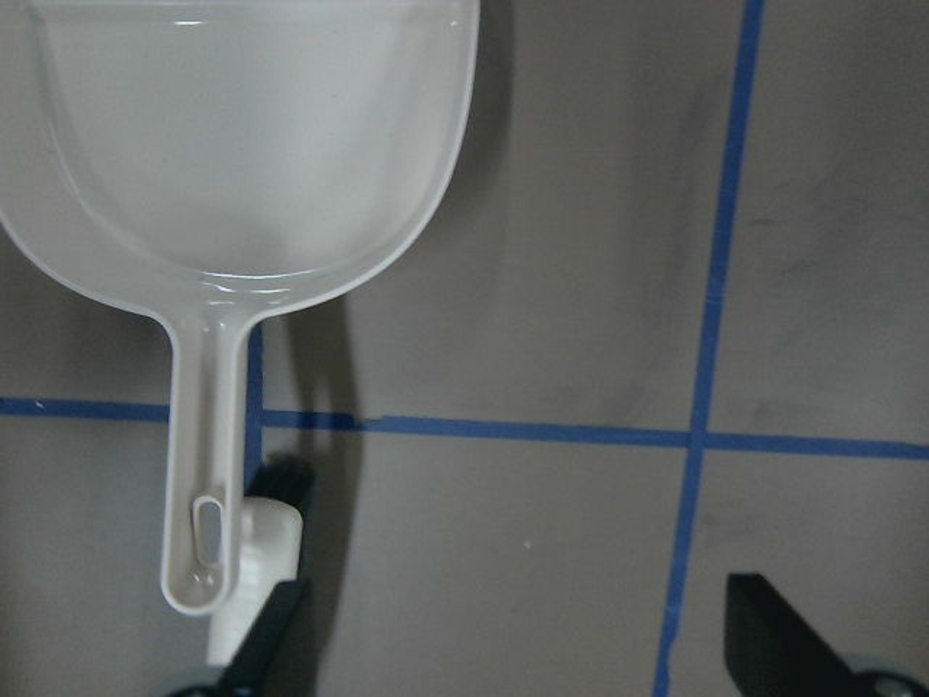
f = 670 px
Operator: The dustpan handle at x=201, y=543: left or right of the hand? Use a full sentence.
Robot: Relative to the gripper, the dustpan handle at x=201, y=543 is on the left.
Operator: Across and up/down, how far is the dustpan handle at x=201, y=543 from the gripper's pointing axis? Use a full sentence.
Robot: Aligning the claw with the dustpan handle at x=201, y=543 in gripper coordinates takes 13 centimetres to the left and 4 centimetres down.
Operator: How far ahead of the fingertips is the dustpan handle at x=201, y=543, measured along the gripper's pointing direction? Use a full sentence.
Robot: The fingertips would come level with the dustpan handle at x=201, y=543 after a forward move of 13 centimetres.
